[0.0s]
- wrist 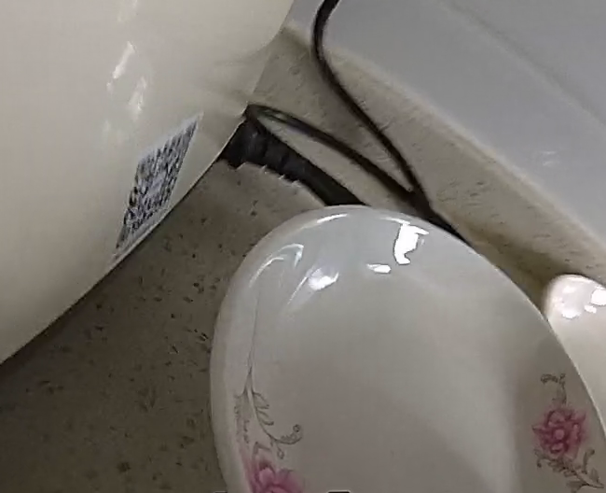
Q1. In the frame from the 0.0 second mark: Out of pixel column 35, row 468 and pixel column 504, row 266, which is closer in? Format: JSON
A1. {"value": "pixel column 35, row 468"}

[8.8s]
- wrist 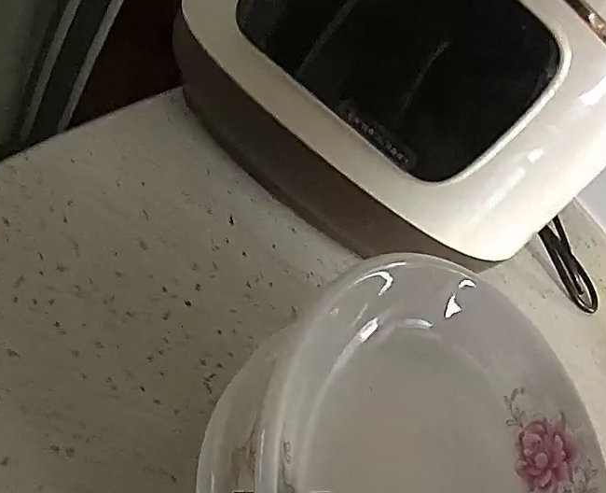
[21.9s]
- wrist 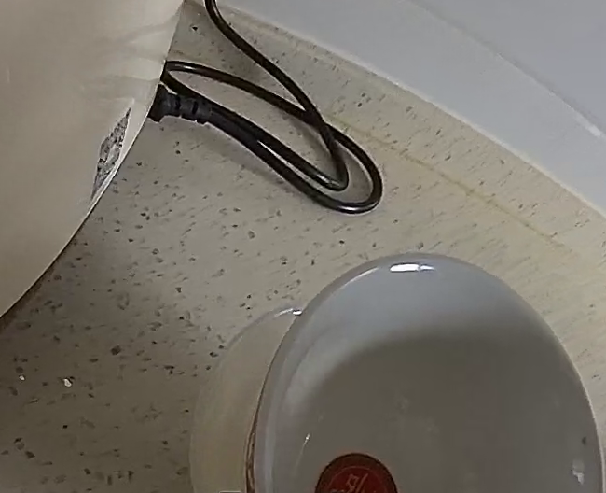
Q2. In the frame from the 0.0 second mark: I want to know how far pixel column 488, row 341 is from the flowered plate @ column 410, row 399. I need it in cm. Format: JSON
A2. {"value_cm": 4.1}

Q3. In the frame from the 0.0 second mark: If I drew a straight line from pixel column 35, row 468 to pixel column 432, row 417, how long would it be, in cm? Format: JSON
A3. {"value_cm": 12.7}

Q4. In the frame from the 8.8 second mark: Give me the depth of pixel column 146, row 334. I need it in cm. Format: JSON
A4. {"value_cm": 18.5}

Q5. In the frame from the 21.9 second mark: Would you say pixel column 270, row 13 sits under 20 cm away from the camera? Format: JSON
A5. {"value": false}

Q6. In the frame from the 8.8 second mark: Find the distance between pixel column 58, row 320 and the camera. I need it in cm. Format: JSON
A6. {"value_cm": 16.9}

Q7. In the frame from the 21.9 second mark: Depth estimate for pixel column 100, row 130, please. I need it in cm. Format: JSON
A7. {"value_cm": 15.6}

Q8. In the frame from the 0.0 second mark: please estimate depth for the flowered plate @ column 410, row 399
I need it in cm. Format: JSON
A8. {"value_cm": 18.1}

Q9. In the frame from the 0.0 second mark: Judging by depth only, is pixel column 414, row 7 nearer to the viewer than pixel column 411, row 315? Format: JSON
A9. {"value": false}

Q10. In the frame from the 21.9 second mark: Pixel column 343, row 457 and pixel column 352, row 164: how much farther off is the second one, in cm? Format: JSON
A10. {"value_cm": 21.7}

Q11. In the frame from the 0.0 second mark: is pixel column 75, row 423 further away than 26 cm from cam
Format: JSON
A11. {"value": false}

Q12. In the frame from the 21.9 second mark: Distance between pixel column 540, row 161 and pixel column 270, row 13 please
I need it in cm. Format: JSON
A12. {"value_cm": 21.8}

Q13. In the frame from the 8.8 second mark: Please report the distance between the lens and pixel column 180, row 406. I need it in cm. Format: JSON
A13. {"value_cm": 17.4}

